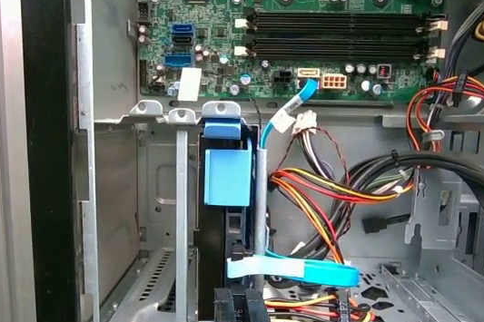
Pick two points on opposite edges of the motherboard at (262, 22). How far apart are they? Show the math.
True span: about 23.4 cm
Edge pixels: (137, 22), (445, 22)
Apparent span = 445 - 137 = 308 px
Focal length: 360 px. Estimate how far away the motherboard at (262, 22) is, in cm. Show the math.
Depth = focal length * true span / apparent span = 360 * 23.4 / 308 = 27.4 cm
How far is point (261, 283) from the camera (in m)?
0.18
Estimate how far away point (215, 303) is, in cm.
15.1
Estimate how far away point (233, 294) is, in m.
0.15
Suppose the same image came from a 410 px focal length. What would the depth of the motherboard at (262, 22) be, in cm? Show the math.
Depth = focal length * true span / apparent span = 410 * 23.4 / 308 = 31.1 cm
